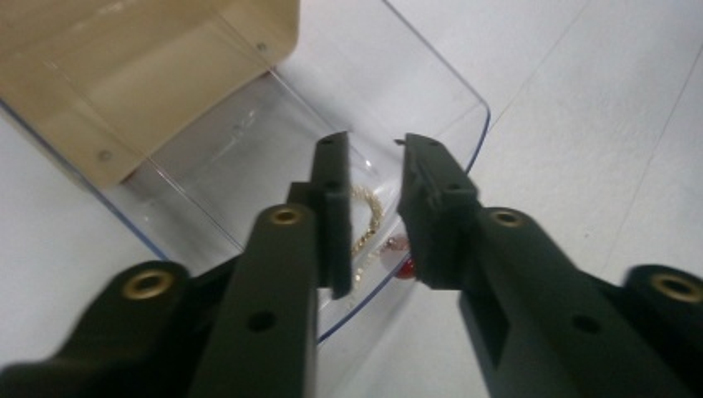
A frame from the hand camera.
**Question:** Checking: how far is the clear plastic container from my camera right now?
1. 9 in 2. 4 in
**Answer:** 1. 9 in

